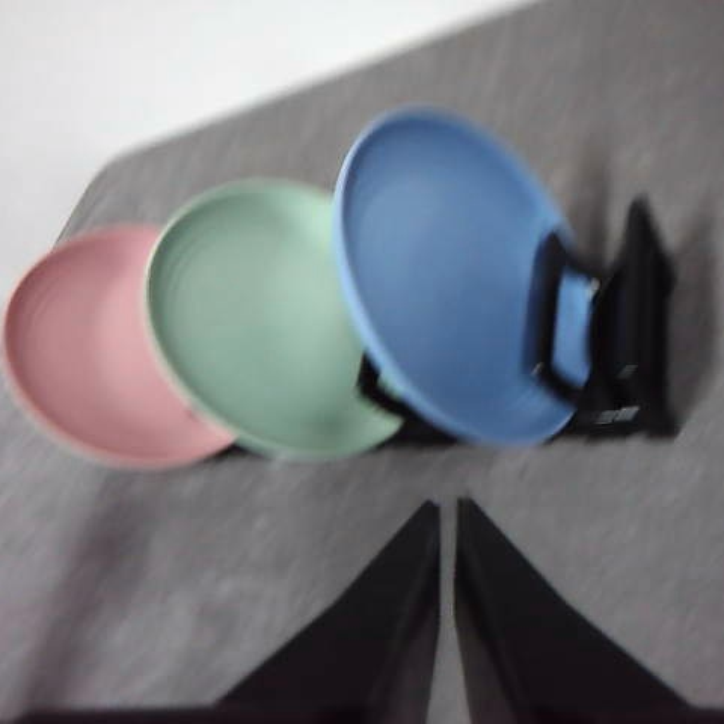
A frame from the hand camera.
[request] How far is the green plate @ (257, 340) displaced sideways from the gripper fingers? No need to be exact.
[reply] left 0.12 m
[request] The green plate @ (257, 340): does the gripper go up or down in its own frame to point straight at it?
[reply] down
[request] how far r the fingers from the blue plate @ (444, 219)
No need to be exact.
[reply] approx. 0.30 m
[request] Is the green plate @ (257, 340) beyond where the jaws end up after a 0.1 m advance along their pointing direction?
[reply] yes
